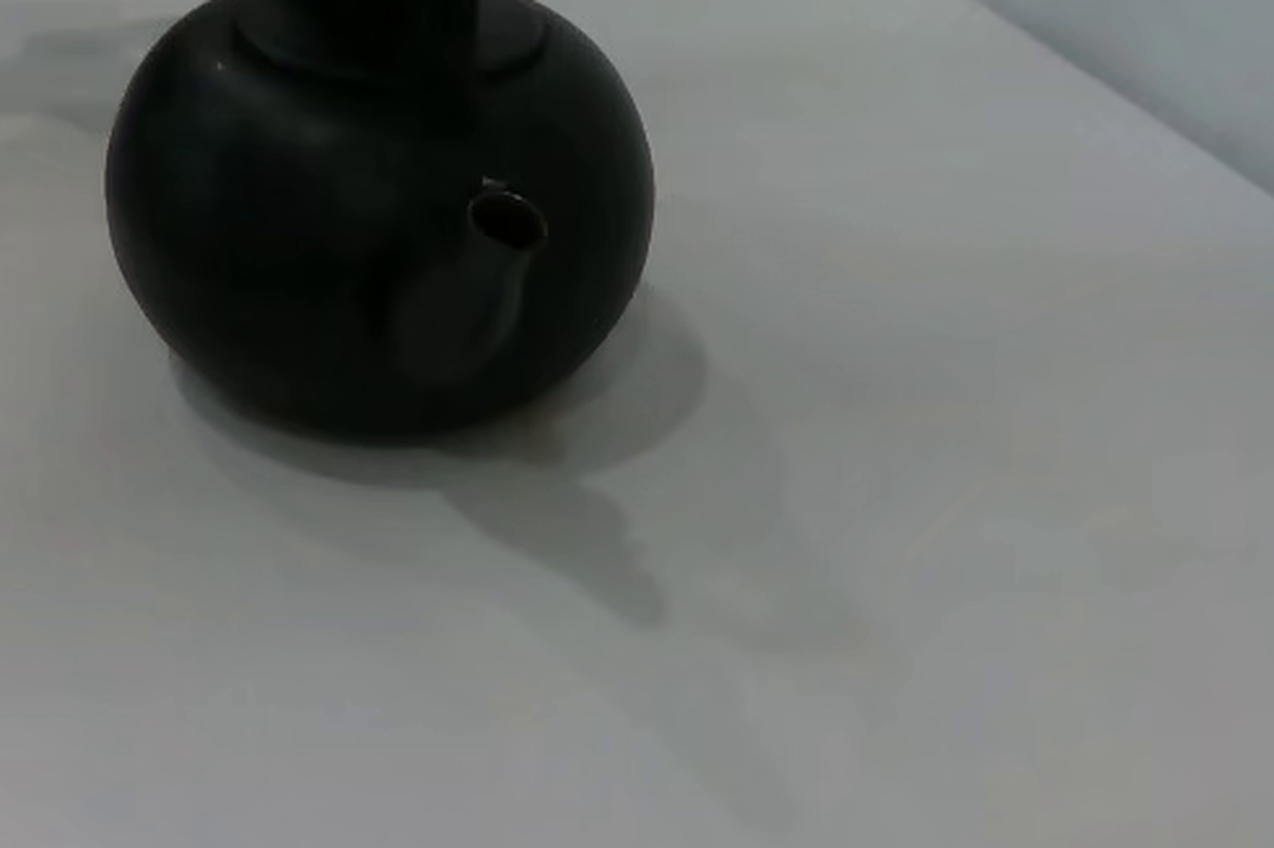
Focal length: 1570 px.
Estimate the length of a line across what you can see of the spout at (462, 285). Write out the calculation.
Real size ≈ 2.1 cm
Edges: (434, 262), (514, 327)
Apparent size = √((514 - 434)² + (327 - 262)²) = 103 px
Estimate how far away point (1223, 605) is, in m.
0.337
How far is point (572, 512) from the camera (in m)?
0.351
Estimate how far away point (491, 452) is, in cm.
36.8
